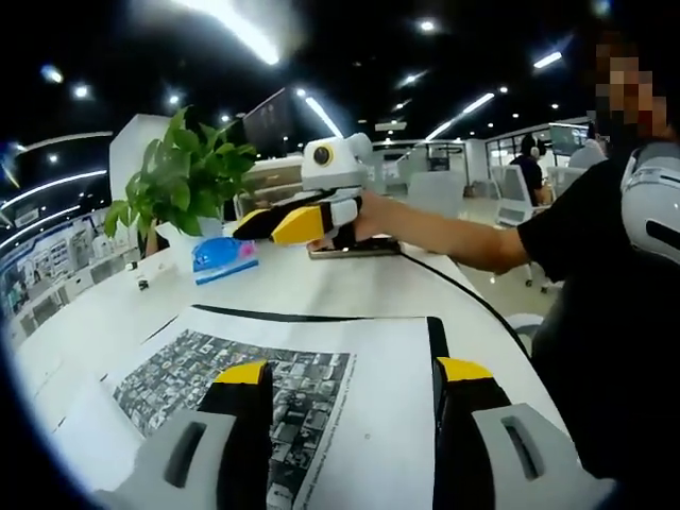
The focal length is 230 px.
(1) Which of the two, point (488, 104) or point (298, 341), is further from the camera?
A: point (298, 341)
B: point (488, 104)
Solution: B
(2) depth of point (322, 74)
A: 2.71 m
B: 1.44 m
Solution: A
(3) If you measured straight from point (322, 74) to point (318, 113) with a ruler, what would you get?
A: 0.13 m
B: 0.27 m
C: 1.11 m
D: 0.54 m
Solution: C
